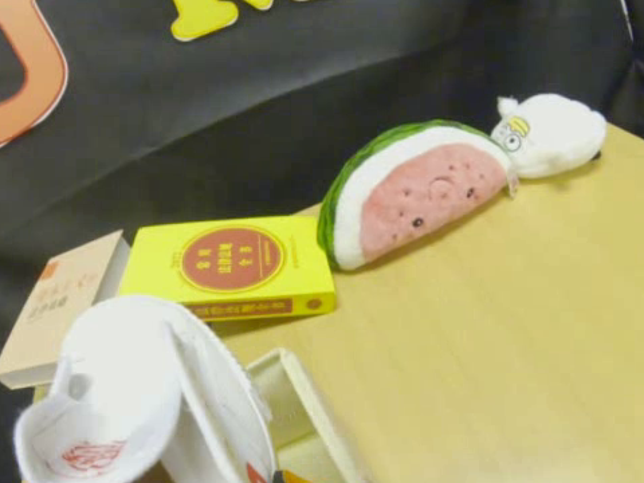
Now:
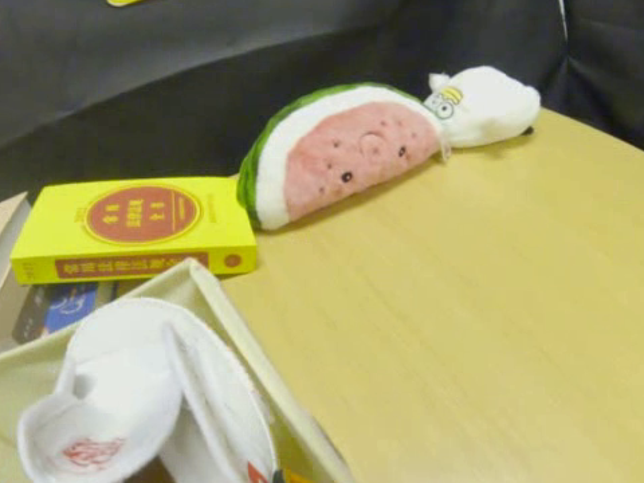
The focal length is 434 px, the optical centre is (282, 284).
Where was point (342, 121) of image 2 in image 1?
[412, 169]
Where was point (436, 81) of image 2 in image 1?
[505, 106]
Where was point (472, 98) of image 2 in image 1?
[538, 131]
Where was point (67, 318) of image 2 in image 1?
hidden
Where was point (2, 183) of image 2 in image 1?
[96, 217]
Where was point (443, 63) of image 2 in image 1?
[513, 80]
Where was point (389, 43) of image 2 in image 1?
[458, 62]
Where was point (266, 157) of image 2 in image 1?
[342, 206]
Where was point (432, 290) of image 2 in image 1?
[487, 336]
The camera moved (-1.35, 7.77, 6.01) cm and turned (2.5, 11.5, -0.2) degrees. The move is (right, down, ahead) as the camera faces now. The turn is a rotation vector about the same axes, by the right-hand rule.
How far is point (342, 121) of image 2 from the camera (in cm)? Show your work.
In image 1: (412, 169)
Lens distortion: too large to triangulate
Depth ≈ 47.3 cm
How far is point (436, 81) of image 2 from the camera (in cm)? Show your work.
In image 1: (505, 106)
Lens distortion: too large to triangulate
Depth ≈ 62.1 cm
